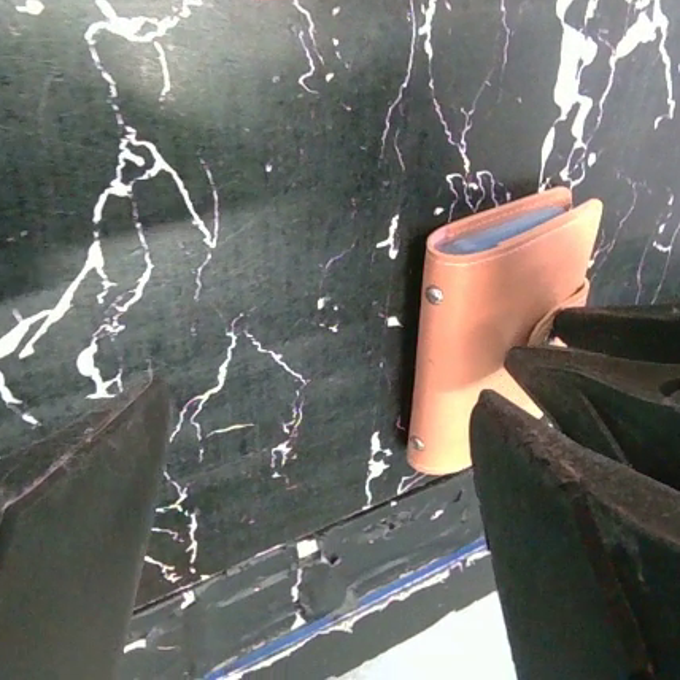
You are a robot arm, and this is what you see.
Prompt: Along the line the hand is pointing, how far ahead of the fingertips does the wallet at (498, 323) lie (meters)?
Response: Roughly 0.070 m ahead of the tips.

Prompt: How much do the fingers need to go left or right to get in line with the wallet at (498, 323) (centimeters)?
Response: I'd say 6.4 cm to the right.

